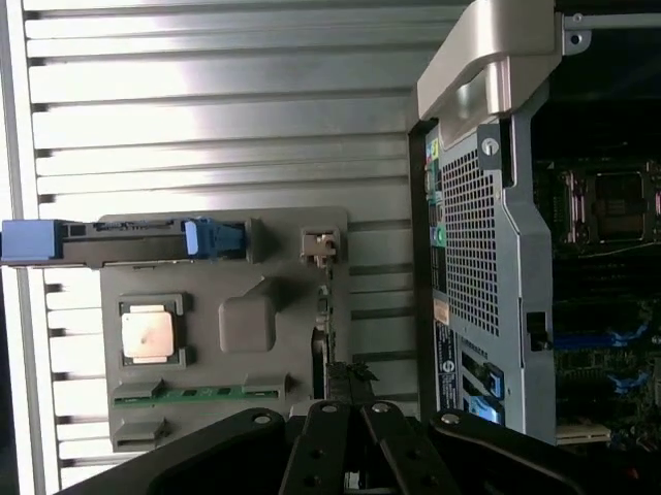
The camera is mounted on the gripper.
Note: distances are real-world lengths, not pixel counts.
What is the direct line distance between the point at x=391, y=300 and the point at x=624, y=65?
approx 24.1 cm
I want to know how far the gpu @ x=323, y=330 is from the camera.
Looks like 28.9 cm.
I need to know if the point at x=542, y=78 is closer than 9 cm to the camera.
no
